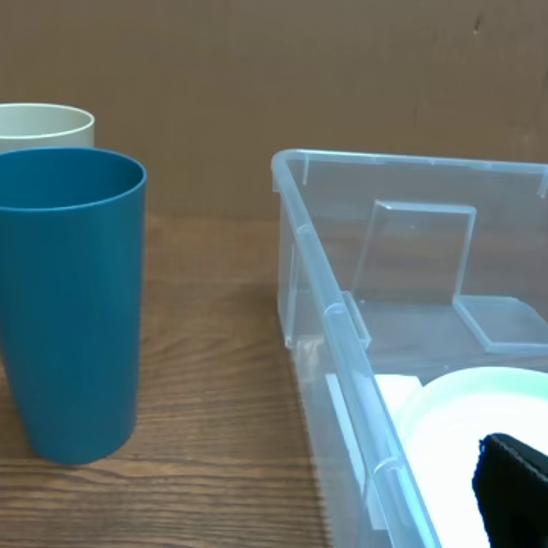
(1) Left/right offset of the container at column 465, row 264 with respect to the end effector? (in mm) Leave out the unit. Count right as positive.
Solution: 211
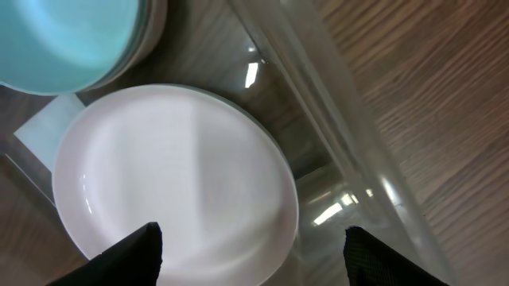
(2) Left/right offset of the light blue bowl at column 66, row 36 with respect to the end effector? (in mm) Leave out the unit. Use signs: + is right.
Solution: -127
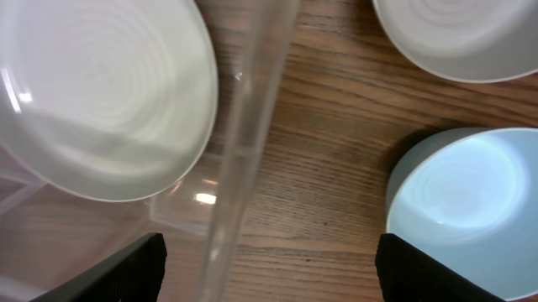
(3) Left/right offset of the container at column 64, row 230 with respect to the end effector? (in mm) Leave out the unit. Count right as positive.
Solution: -202
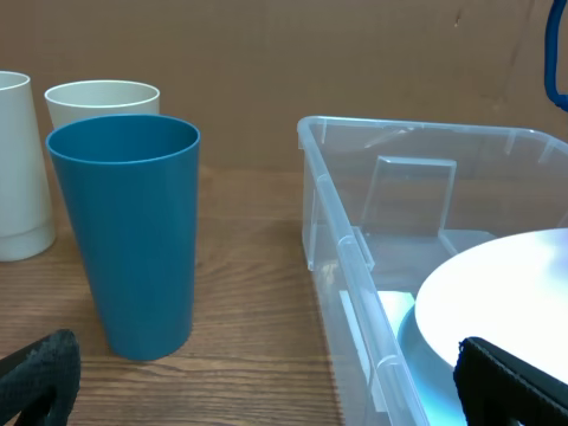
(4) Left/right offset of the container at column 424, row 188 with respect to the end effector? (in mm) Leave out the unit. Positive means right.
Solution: 178
